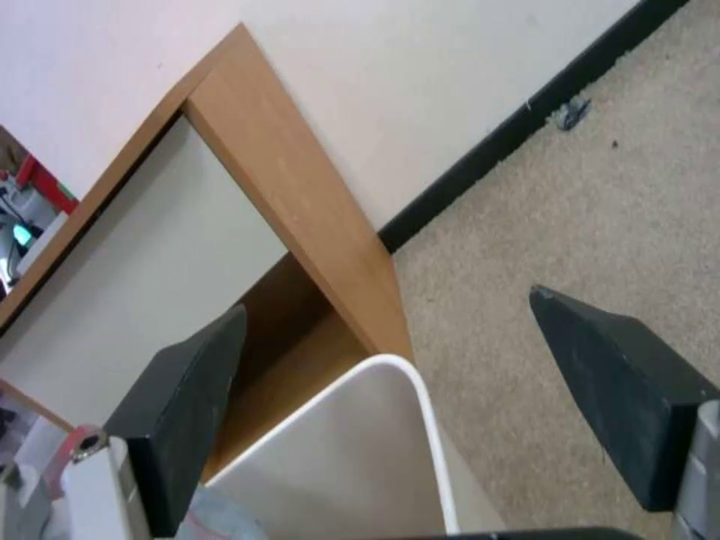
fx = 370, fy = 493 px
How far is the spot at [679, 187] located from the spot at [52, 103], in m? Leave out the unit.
0.979
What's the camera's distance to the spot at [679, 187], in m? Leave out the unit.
0.484
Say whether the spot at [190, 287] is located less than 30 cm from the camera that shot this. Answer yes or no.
no
